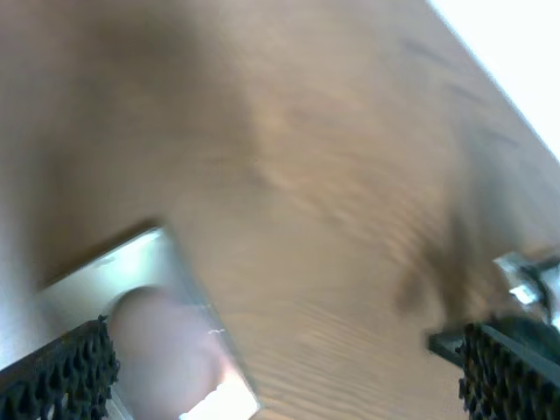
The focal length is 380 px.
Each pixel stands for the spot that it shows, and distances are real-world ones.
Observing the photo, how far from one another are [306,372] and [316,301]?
0.062 m

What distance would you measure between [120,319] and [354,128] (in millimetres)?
271

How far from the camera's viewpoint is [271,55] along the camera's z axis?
0.332 meters

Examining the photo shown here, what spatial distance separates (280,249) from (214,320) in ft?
0.262

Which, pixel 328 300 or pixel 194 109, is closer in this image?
pixel 194 109

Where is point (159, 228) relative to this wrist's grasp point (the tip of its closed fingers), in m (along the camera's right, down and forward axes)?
(-0.087, -0.021, 0.174)

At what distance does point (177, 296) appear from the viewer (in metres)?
0.272

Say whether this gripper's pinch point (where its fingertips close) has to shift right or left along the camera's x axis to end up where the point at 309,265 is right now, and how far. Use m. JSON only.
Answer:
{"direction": "right", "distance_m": 0.024}

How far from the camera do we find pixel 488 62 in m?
0.555

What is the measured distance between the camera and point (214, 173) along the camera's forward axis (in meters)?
0.295

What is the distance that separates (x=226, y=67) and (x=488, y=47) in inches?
16.99

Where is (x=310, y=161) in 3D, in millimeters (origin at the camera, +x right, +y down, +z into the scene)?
(29, -45, 349)

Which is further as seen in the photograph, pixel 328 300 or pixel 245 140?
pixel 328 300

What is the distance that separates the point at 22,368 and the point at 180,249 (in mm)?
205

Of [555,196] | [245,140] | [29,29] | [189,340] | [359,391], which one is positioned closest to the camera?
[29,29]

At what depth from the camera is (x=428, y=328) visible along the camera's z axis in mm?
434

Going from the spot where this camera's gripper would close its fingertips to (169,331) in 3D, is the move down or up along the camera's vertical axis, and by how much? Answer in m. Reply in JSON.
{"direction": "down", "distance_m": 0.052}

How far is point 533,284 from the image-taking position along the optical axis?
36.4 cm

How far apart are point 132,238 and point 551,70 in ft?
1.997

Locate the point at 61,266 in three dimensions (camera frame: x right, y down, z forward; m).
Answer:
(-0.133, 0.034, 0.234)

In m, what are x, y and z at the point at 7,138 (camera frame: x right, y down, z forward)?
(-0.157, -0.041, 0.223)

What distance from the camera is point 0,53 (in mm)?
224

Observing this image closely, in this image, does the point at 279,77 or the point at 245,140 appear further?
the point at 279,77

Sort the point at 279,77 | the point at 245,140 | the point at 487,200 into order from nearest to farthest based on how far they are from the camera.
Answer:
the point at 245,140
the point at 279,77
the point at 487,200

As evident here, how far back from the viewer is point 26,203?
0.227 meters

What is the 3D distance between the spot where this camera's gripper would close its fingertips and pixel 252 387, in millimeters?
236

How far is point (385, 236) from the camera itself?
401 mm
